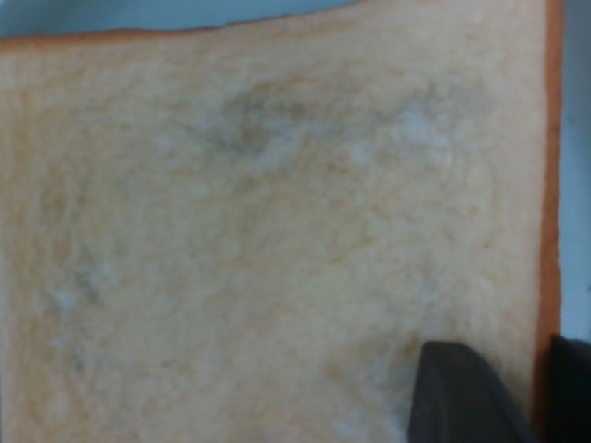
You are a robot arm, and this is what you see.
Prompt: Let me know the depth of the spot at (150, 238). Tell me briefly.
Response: Estimated at 12.6 cm.

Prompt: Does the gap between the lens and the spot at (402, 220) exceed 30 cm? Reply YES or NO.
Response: NO

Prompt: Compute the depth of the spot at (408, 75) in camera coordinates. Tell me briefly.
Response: I'd say 12.1 cm.

